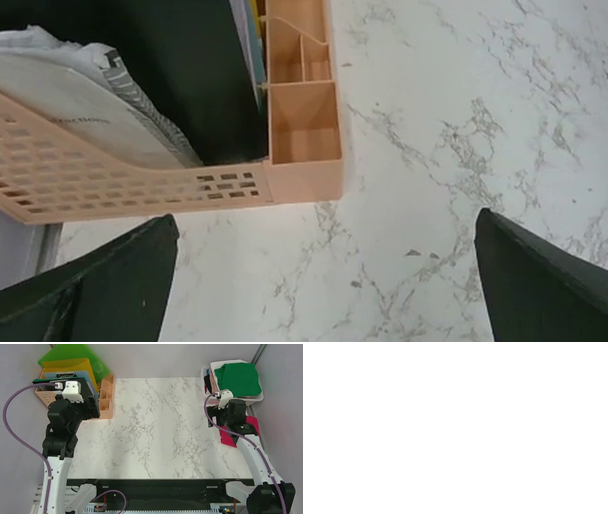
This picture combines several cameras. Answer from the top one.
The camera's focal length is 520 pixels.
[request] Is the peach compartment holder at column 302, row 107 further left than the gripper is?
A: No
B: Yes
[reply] B
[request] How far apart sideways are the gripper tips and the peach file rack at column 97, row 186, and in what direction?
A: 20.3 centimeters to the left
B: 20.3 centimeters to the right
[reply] A
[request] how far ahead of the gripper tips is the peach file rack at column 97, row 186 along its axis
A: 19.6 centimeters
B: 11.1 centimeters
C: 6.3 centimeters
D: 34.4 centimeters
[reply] A
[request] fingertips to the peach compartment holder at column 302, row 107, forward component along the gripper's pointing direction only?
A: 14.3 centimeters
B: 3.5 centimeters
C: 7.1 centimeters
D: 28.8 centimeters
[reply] D
